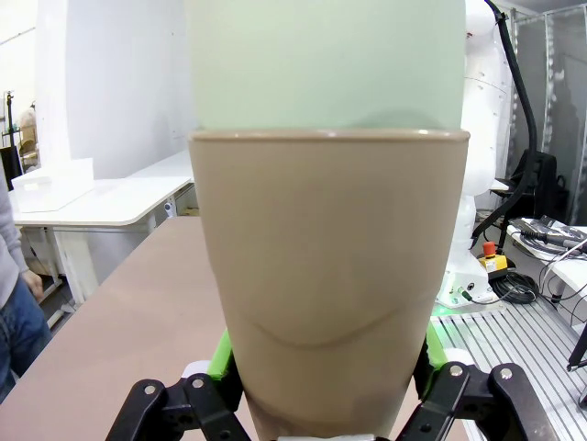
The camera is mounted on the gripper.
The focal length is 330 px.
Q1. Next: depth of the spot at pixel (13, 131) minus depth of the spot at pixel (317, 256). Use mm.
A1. 1611 mm.

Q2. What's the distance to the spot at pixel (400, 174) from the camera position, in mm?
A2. 64 mm.

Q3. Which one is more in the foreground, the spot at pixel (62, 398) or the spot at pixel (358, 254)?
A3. The spot at pixel (358, 254).

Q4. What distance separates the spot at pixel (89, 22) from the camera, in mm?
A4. 1540 mm.

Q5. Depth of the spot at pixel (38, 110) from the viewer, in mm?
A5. 1495 mm.

